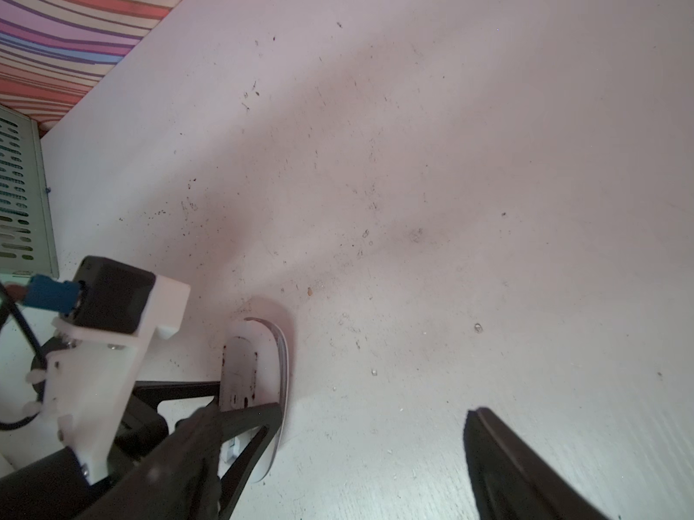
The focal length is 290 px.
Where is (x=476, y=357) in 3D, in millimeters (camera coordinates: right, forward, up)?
(85, 190, -59)

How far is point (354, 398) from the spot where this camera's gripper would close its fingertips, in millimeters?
129

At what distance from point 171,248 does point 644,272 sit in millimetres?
380

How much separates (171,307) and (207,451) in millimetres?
117

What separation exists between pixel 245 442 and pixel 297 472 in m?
0.047

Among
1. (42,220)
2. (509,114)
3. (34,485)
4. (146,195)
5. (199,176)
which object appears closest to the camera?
(34,485)

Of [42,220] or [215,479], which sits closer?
[215,479]

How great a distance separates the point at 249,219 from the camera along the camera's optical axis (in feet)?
0.897

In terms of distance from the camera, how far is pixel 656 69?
17.5cm

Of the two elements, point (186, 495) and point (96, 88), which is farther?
point (96, 88)

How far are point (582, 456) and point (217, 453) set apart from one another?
19.6cm

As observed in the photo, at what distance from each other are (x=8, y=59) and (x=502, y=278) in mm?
621

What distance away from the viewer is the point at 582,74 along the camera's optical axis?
18.9cm

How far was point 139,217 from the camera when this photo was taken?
331 millimetres

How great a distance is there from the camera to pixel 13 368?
382 mm

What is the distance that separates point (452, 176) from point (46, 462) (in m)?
0.277

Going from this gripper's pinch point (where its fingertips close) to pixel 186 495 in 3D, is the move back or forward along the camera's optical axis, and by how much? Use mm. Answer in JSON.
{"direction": "back", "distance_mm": 27}

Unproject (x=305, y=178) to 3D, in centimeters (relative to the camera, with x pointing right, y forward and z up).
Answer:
(-3.7, 25.7, 6.7)

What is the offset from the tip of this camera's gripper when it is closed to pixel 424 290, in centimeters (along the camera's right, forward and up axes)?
(5.4, 11.2, 3.0)

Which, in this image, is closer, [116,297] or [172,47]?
[116,297]

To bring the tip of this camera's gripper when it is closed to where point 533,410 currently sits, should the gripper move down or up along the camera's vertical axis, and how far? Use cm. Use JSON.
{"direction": "down", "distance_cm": 3.5}

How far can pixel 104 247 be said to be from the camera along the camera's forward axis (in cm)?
34.7

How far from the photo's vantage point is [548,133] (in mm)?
192

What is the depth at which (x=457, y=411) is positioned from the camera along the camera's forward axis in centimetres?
19.1

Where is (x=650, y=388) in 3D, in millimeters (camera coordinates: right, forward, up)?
(166, 158, -66)

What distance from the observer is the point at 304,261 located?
0.808 feet

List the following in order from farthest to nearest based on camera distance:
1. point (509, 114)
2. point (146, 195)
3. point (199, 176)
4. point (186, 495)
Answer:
1. point (146, 195)
2. point (199, 176)
3. point (509, 114)
4. point (186, 495)
